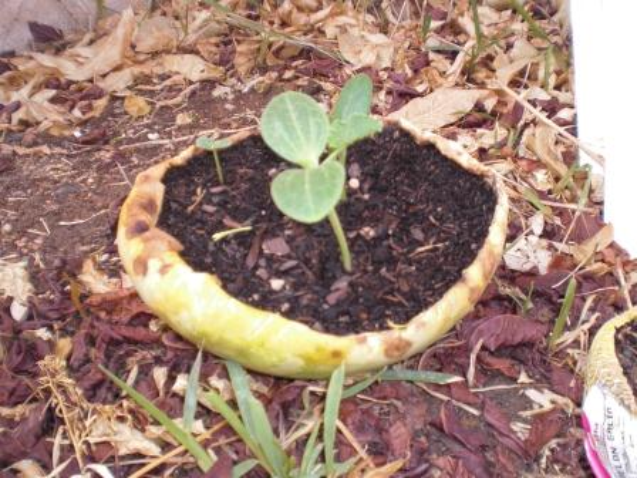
Input: Planning a pinch grasp on the seedling sprout near (309, 147): how wide is it (inches)?
Output: Approx. 1.9 in
Input: Give the true size of the yellow rind planter near (270, 327) along its longest axis. I need it in inches.
Output: Approx. 5.9 in
Input: what length is the seedling sprout near (309, 147)
I need it in inches.
Output: Approx. 3.1 in
